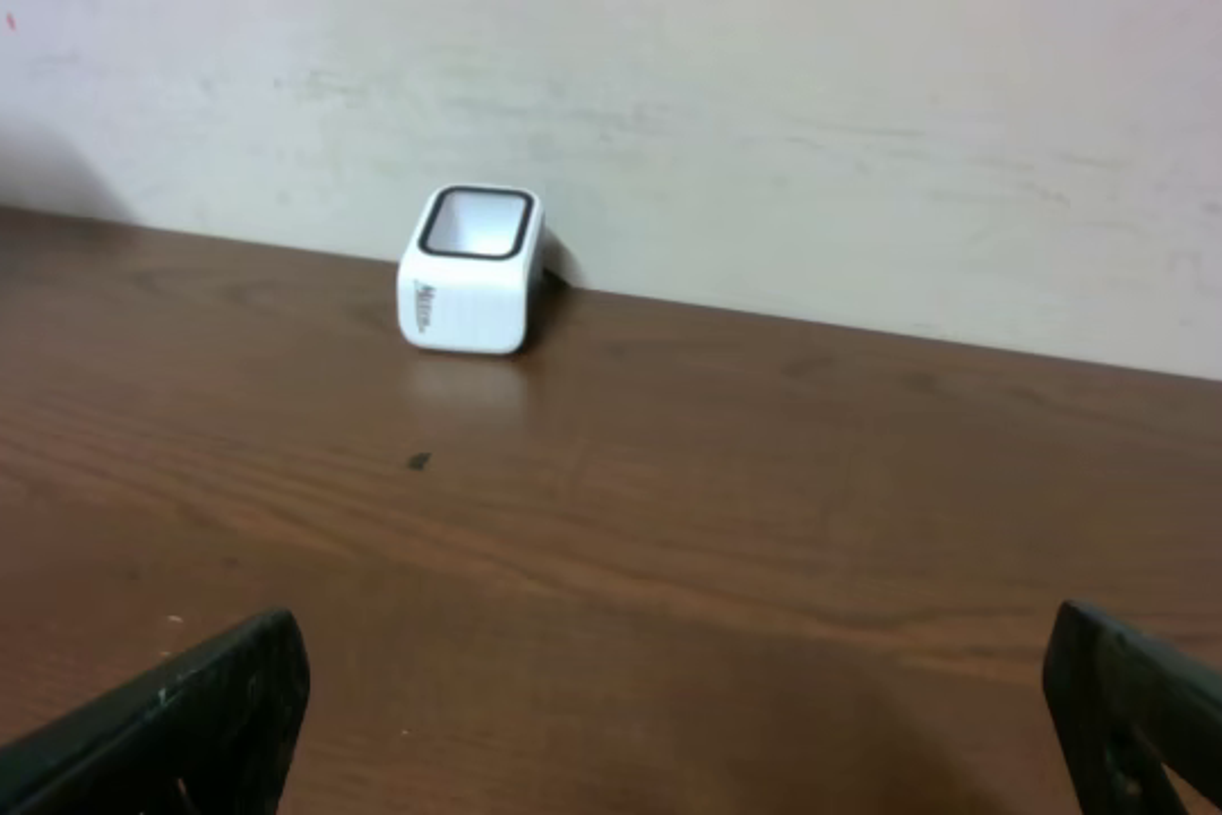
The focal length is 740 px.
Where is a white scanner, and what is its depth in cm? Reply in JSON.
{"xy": [474, 252], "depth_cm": 49.9}
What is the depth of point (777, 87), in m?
0.522
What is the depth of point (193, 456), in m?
0.390
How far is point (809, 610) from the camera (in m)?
0.327
